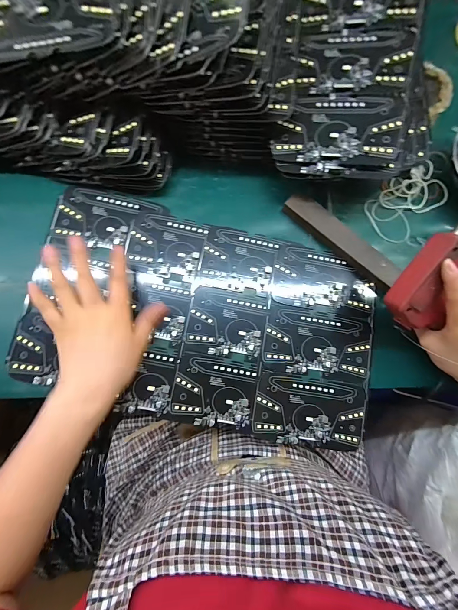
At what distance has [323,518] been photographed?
20.0 centimetres

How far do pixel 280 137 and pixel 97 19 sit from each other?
0.20m

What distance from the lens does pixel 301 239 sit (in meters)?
0.36

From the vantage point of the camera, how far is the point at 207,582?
0.17 m

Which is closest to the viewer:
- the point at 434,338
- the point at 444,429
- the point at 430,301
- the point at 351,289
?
the point at 430,301

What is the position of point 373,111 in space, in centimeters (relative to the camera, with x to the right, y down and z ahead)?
(15.3, -20.3, 30.5)

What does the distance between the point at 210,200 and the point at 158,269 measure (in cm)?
11.1

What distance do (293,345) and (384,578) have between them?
20.6 centimetres

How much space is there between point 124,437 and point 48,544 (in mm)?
481

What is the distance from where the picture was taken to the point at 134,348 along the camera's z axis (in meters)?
0.29

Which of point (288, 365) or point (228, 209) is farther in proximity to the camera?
point (228, 209)

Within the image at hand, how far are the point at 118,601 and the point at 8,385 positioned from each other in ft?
0.79

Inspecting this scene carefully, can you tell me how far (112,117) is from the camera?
323 millimetres

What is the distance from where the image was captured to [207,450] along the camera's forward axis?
1.116ft

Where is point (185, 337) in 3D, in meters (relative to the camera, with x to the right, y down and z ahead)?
(-0.050, 0.039, 0.322)

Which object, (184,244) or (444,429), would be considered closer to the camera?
(184,244)

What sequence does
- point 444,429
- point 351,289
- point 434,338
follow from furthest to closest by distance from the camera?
point 444,429, point 351,289, point 434,338

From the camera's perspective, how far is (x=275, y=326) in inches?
12.97

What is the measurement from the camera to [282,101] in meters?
0.31

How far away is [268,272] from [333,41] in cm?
26.6

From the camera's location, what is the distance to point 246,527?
0.20 m

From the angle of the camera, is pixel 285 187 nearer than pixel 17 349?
No

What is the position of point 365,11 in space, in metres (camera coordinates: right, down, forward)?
(0.151, -0.321, 0.327)
